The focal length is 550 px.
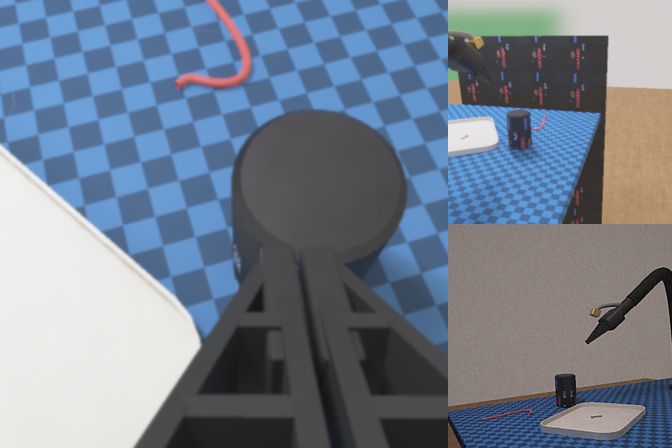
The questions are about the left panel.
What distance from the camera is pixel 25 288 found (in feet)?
1.059

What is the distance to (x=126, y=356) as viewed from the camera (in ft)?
1.003

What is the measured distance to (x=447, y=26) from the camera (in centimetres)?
39.8

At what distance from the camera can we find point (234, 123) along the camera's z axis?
36.8 cm

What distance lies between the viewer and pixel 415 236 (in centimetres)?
33.3
